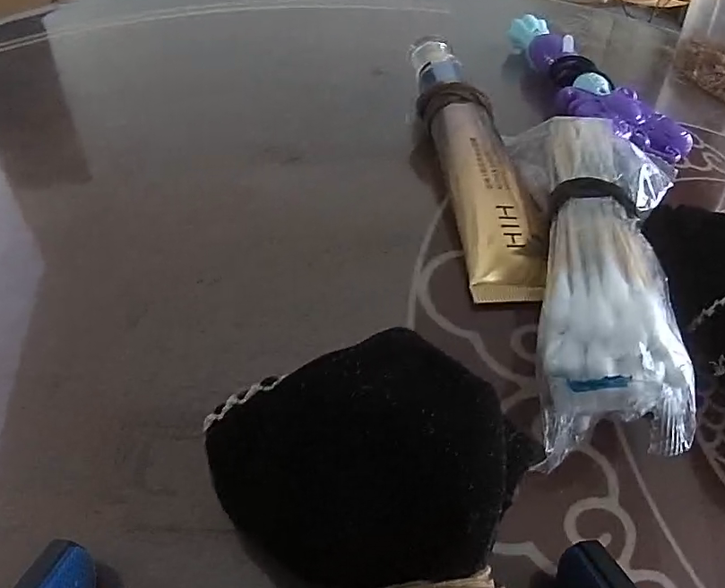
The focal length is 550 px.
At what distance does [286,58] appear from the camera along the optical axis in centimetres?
26.8

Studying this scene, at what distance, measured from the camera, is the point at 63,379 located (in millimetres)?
136

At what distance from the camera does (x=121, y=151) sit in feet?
0.686

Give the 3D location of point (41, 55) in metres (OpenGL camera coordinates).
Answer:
(-0.203, 0.168, -0.297)

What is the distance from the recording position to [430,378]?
10.1 cm

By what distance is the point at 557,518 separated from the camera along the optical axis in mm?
117

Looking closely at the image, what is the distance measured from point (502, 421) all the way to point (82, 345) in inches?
4.56

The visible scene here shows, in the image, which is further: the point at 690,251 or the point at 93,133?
the point at 93,133

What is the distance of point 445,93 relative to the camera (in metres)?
0.205

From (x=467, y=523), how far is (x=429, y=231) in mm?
111

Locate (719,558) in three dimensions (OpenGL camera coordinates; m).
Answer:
(0.095, -0.063, -0.110)

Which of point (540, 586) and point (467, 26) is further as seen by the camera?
point (467, 26)

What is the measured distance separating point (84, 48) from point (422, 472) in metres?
0.333

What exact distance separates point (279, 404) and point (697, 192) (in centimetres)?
21.5

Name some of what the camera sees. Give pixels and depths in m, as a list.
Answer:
- tabletop (155, 234): 0.174 m

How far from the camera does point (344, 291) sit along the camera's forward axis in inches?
6.32

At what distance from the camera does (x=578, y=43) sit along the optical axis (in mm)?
325

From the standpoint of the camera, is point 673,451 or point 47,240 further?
point 47,240
